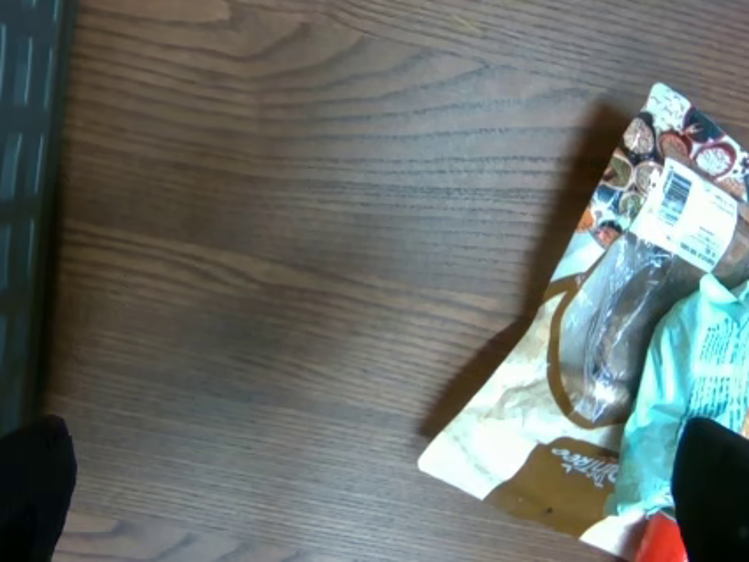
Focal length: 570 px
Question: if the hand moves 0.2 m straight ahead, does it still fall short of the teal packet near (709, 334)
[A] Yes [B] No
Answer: B

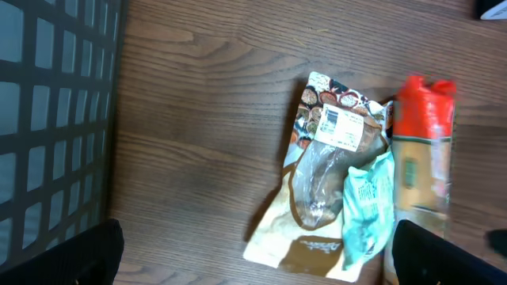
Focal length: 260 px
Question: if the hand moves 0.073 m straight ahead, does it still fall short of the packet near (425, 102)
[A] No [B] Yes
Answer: B

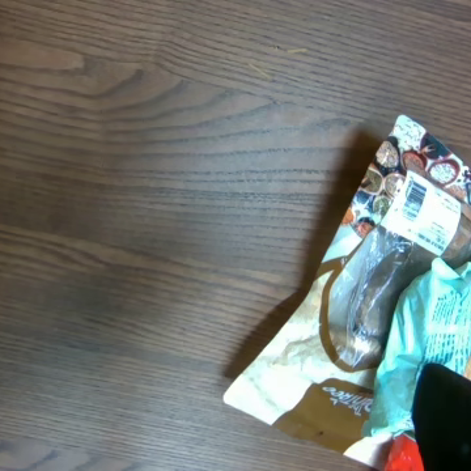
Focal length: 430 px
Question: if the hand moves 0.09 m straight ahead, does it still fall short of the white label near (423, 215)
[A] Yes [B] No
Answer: A

